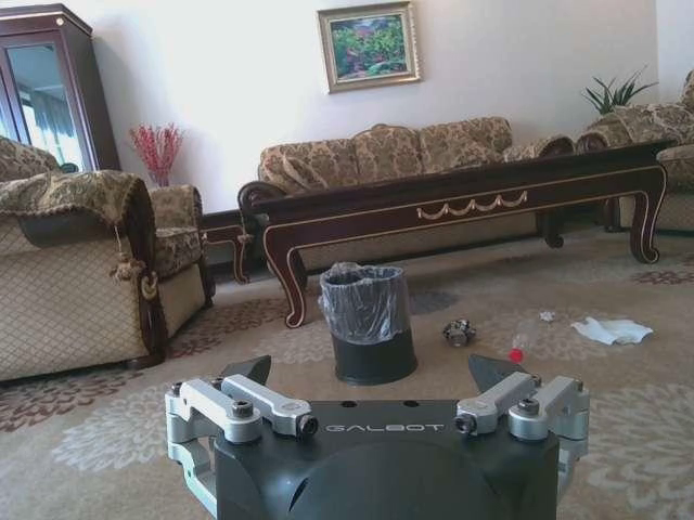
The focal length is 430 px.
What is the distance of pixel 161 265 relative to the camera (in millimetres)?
1608

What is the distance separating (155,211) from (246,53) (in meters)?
1.984

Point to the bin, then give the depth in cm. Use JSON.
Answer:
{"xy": [367, 323], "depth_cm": 104.5}

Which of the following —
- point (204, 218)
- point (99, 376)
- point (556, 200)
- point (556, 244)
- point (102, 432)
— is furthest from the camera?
point (204, 218)

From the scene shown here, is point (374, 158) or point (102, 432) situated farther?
point (374, 158)

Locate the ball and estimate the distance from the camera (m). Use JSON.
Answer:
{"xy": [460, 332], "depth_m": 1.220}

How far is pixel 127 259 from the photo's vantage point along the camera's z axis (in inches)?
50.33

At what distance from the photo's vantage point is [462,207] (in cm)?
168.8

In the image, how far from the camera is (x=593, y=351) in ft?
3.470

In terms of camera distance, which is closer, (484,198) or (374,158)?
(484,198)

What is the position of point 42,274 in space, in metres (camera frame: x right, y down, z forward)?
(-0.988, 0.029, 1.367)

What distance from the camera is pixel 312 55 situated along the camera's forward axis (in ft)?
11.511

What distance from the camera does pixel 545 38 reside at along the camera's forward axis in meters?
3.668

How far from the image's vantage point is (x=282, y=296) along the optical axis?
2.302 m

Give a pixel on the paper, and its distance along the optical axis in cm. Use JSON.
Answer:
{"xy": [611, 329], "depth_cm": 113.6}

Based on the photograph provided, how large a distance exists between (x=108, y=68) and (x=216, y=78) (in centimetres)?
83.3

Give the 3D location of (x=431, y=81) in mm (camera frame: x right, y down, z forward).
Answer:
(696, -1569, 3631)

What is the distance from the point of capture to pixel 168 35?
3377mm

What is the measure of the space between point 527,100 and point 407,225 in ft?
9.152

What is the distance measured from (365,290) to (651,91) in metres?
4.187
